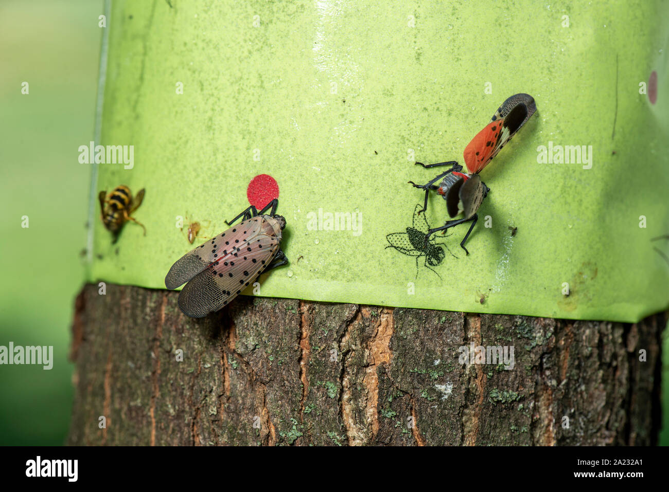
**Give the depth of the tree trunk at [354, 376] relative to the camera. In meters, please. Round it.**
0.09 meters.

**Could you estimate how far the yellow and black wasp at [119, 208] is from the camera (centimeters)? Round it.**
11 centimeters.

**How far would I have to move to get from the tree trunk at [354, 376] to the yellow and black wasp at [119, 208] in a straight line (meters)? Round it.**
0.05 meters.

